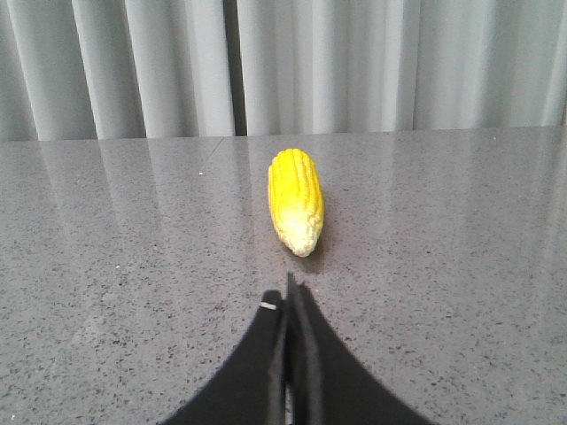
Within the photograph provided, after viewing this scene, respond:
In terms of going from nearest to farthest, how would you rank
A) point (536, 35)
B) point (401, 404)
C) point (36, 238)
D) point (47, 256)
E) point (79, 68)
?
1. point (401, 404)
2. point (47, 256)
3. point (36, 238)
4. point (536, 35)
5. point (79, 68)

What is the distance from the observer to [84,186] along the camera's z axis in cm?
52.8

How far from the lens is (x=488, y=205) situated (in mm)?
423

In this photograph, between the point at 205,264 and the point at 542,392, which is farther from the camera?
the point at 205,264

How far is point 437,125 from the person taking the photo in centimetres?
73.0

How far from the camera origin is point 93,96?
2.391ft

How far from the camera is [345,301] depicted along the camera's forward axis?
11.27 inches

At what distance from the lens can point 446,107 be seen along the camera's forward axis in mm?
715

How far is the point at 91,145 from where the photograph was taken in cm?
72.3

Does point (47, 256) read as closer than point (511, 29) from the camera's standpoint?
Yes

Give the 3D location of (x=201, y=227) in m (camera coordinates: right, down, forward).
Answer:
(-0.074, 0.023, 0.405)

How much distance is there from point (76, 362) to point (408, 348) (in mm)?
184

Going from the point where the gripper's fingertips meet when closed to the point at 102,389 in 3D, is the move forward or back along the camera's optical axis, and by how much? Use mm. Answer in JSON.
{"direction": "forward", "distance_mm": 108}

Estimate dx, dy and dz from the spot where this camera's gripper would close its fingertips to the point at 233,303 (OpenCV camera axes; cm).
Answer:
(-3.4, 3.5, 17.3)

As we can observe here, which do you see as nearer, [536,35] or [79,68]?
[536,35]

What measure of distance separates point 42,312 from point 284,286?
0.161 metres

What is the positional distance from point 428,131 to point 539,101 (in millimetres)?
173

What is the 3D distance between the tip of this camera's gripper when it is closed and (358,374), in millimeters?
44

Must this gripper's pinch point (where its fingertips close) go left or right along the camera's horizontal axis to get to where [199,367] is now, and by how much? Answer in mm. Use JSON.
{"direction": "left", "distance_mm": 47}

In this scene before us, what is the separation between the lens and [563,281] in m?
0.297

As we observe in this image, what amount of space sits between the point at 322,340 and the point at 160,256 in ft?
0.950

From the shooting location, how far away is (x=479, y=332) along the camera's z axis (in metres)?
0.252

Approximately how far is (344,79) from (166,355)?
55.9 centimetres

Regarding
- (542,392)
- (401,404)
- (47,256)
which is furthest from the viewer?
(47,256)

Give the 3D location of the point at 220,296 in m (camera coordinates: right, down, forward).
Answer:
(-0.041, 0.064, 0.298)

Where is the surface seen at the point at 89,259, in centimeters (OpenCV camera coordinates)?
(-15.4, 4.6, 35.4)

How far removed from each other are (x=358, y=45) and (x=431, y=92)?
143 mm
